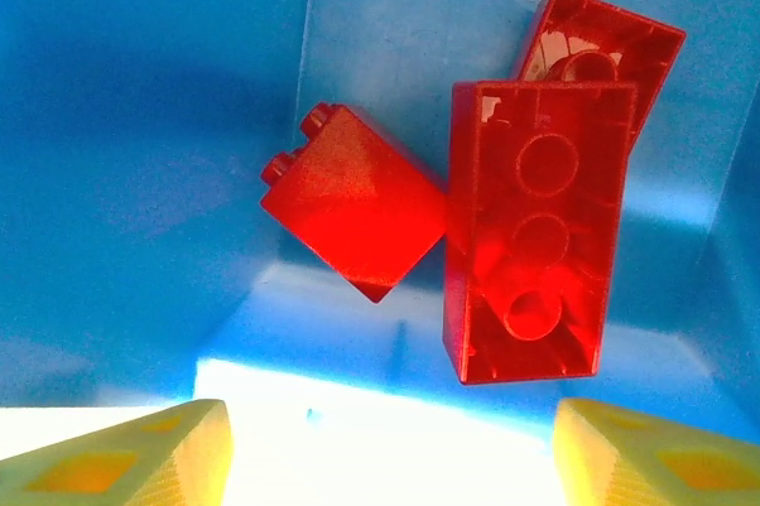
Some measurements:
Q1. If someone pokes the right side of the long red lego at (582, 38) from the camera's perspective, does it slide closer or farther with respect to the small red lego at (350, 193)?
A1. Closer.

Q2. If a finger tracing straight across the picture must touch the small red lego at (350, 193) before the long red lego at (582, 38), does it start from the right or left?
A2. Left.

